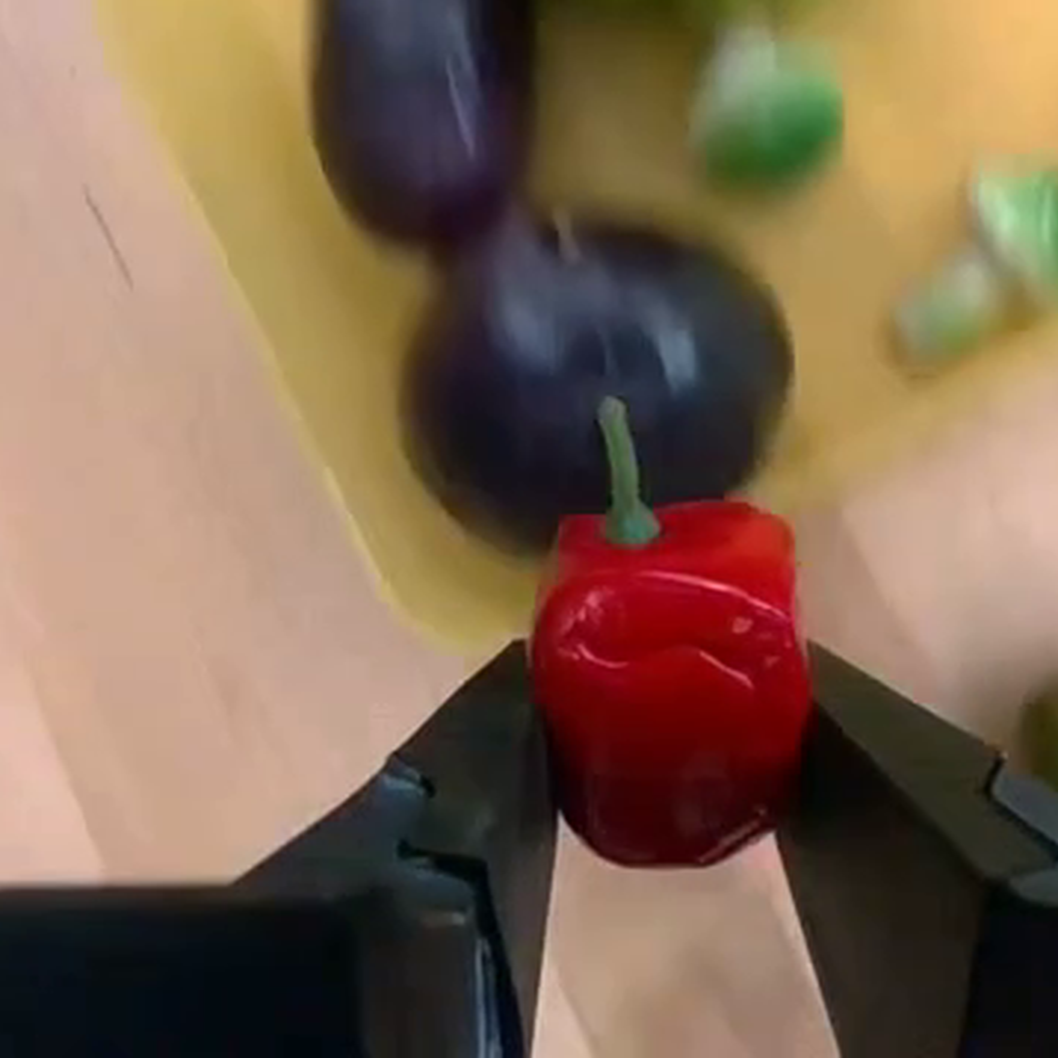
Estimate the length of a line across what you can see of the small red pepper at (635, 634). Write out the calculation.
True size ≈ 2.5 cm
Edge pixels: (530, 645), (795, 618)
Size in the image = sqrt((795 - 530)^2 + (645 - 618)^2) = 266 px
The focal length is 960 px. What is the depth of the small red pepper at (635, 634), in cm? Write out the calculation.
Distance from the camera = focal length * true size / size in the image = 960 * 2.5 / 266 = 9.0 cm
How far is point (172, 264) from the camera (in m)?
0.23
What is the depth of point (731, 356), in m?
0.15
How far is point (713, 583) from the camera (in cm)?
9.0
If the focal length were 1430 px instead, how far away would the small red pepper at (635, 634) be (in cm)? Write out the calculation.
Distance from the camera = focal length * true size / size in the image = 1430 * 2.5 / 266 = 13.4 cm
